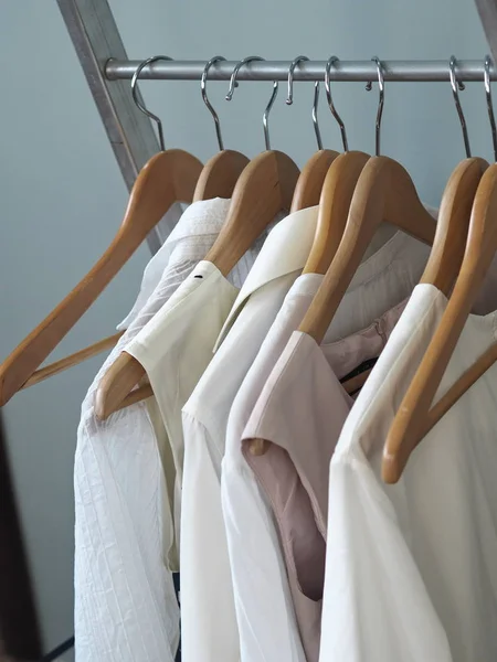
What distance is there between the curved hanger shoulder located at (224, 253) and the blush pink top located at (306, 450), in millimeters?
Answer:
Approximately 229 mm.
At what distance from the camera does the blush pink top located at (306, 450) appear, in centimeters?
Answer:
Depth: 101.0 cm.
